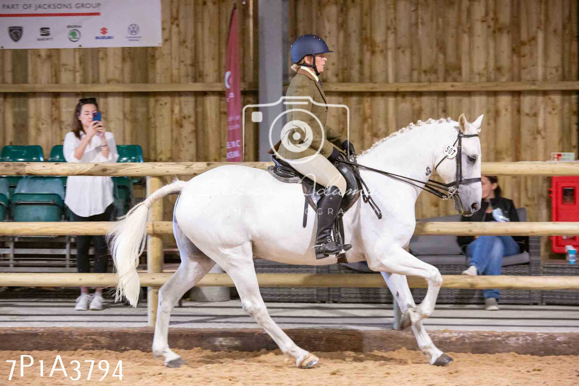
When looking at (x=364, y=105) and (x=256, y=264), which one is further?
(x=364, y=105)

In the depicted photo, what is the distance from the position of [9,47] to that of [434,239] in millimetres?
8524

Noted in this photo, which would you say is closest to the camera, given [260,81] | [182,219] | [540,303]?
[182,219]

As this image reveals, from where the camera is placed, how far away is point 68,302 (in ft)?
42.7

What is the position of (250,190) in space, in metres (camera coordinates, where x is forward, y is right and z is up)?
(8.63, -0.27, 0.02)

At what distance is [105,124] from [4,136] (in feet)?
5.28

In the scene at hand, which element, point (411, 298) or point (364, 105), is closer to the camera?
point (411, 298)

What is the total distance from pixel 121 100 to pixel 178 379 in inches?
453

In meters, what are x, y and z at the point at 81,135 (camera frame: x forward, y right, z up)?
(12.30, -2.06, 0.57)

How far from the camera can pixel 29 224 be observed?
9875mm

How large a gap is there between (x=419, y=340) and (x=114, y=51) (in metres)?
11.4

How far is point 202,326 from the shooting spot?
33.6 ft

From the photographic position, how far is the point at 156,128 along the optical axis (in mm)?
19297

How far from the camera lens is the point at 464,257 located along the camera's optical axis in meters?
13.0

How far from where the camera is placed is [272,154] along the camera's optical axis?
9172 millimetres

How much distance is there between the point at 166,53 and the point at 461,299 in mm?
8211

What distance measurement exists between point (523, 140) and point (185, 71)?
208 inches

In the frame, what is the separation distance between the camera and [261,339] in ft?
31.5

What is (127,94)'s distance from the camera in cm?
1917

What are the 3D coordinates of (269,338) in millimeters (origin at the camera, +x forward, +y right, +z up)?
(9609, -158, -1129)

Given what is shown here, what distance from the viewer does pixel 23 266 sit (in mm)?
13555

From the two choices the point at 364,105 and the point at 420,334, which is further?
the point at 364,105

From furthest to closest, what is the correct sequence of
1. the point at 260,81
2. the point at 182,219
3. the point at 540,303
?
the point at 260,81, the point at 540,303, the point at 182,219
